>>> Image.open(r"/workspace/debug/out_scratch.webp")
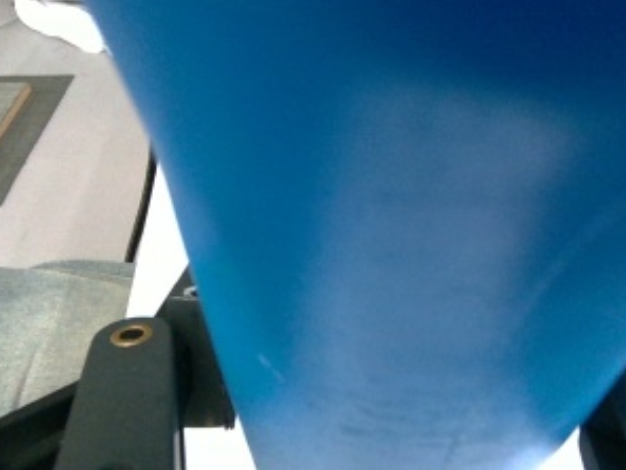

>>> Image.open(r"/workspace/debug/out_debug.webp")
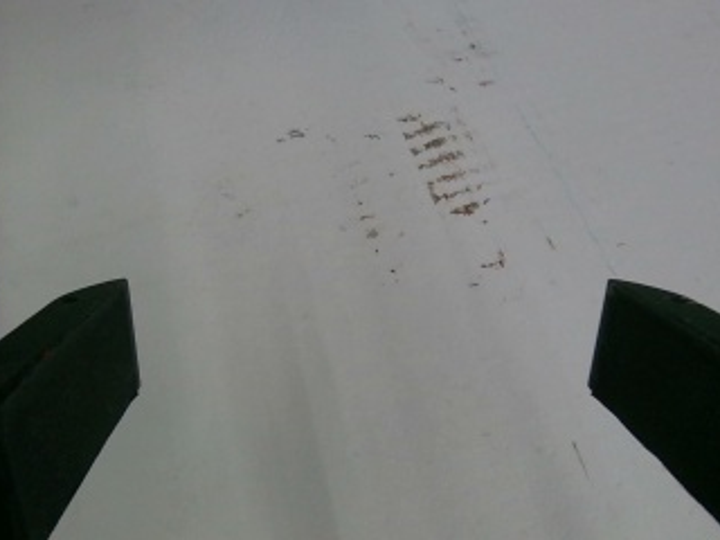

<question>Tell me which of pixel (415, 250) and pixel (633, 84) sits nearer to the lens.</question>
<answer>pixel (415, 250)</answer>
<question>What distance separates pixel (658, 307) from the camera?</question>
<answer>~84 millimetres</answer>
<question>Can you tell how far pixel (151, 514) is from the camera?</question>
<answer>~189 millimetres</answer>
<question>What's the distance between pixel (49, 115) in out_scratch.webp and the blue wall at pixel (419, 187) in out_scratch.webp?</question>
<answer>~1638 millimetres</answer>
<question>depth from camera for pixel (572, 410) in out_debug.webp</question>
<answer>~232 millimetres</answer>
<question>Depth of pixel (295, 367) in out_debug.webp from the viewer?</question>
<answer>~222 millimetres</answer>
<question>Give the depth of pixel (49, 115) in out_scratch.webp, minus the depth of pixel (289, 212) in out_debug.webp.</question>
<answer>1158 millimetres</answer>
